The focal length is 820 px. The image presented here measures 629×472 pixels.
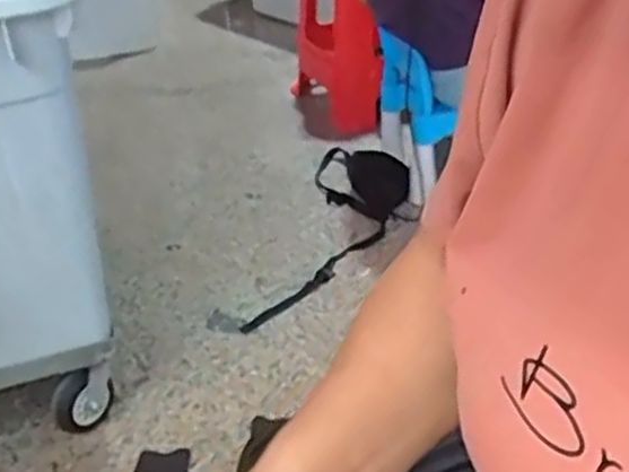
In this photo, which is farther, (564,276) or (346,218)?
(346,218)

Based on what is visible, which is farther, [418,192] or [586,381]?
[418,192]

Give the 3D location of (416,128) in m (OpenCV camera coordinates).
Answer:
(0.229, -0.243, 1.846)

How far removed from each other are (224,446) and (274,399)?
0.13m

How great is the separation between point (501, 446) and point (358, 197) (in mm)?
1679

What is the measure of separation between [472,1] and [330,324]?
0.72 m

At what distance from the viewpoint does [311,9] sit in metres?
2.35

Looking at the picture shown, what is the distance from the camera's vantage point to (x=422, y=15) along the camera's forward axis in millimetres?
1643

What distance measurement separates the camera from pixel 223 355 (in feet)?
5.06

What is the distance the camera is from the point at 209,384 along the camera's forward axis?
4.876 ft

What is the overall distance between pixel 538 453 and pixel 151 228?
1674 mm

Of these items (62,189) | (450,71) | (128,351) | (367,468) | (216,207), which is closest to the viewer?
(367,468)

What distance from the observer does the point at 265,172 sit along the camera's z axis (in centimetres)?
207.5

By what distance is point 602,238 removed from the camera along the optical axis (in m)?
0.24

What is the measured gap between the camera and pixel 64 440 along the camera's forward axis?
4.541 ft

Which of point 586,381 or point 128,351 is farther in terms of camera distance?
point 128,351

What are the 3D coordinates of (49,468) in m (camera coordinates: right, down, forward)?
(-0.427, 0.373, 1.336)

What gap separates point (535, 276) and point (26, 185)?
3.642 feet

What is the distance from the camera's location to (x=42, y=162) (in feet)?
4.04

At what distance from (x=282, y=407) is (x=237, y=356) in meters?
0.16

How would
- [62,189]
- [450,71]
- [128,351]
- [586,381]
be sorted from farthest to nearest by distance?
[450,71]
[128,351]
[62,189]
[586,381]

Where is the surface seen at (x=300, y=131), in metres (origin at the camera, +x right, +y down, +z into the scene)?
(-0.037, -0.285, 2.249)

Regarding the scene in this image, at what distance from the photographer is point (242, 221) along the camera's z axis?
1897 mm
